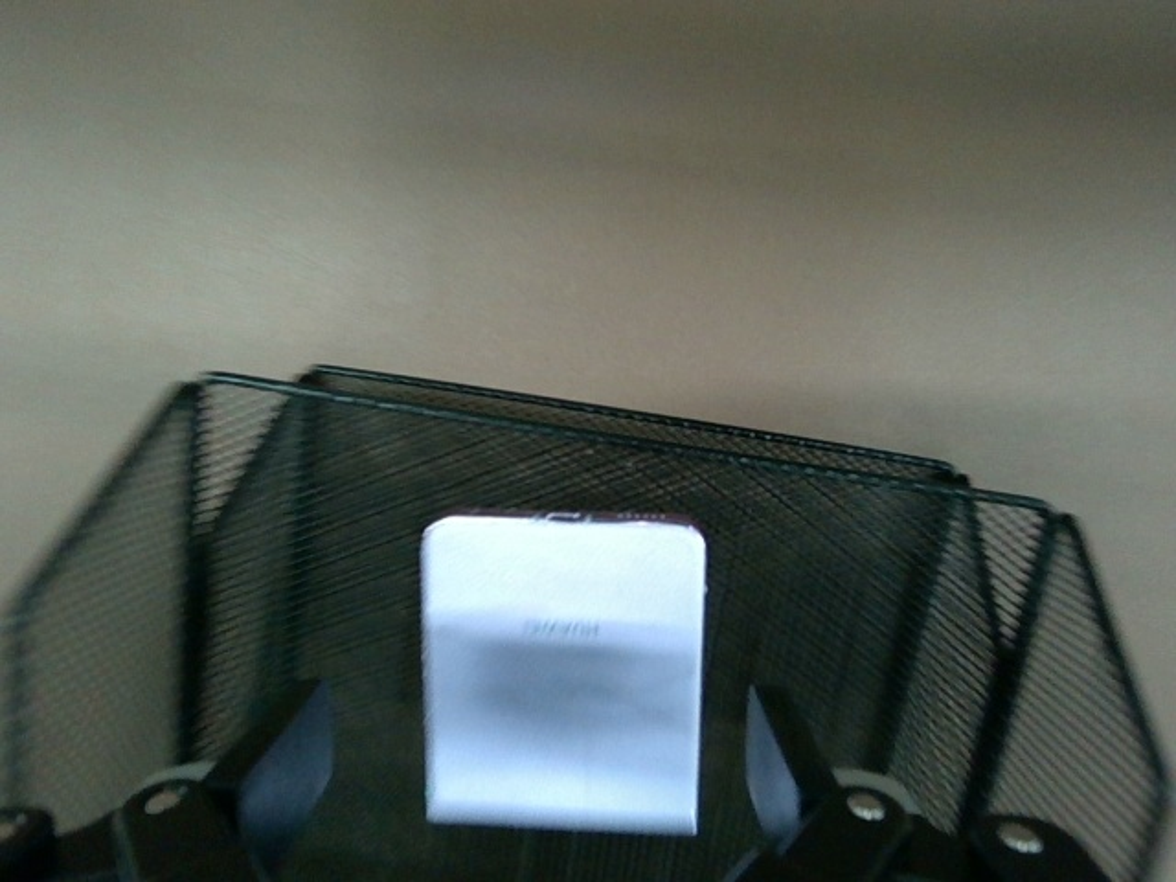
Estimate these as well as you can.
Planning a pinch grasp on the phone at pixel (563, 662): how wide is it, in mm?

Looks like 73 mm.

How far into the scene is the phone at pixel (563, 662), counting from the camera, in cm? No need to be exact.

Around 18 cm.

